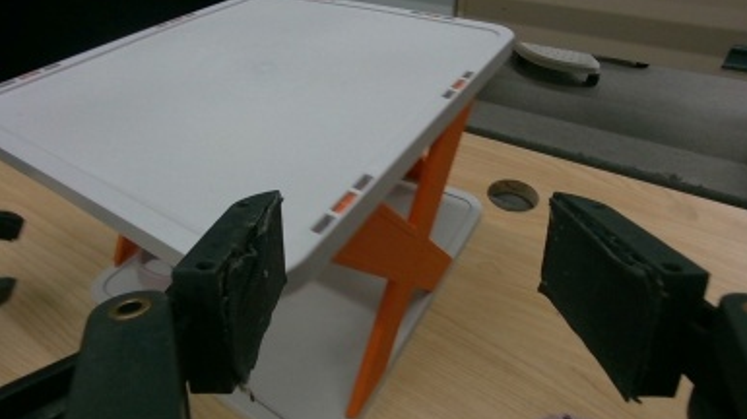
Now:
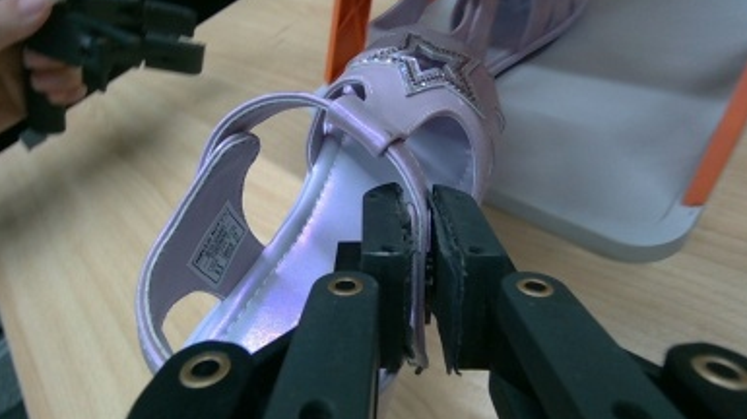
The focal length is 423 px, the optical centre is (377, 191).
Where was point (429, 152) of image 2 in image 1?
hidden
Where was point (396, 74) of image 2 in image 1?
hidden
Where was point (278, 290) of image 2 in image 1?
out of view
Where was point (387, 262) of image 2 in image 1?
on the gripper
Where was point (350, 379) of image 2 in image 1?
on the gripper
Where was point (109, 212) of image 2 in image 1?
out of view
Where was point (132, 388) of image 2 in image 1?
out of view
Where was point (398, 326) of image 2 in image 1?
on the gripper
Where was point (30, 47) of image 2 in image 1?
out of view
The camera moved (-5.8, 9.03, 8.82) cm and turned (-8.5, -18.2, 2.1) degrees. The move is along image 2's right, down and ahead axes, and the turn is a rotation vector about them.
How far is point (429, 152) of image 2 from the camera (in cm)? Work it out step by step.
In image 1: hidden, so can't triangulate
Estimated depth ≈ 16.2 cm
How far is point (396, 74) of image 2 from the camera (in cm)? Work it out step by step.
In image 1: hidden, so can't triangulate
Estimated depth ≈ 13.1 cm
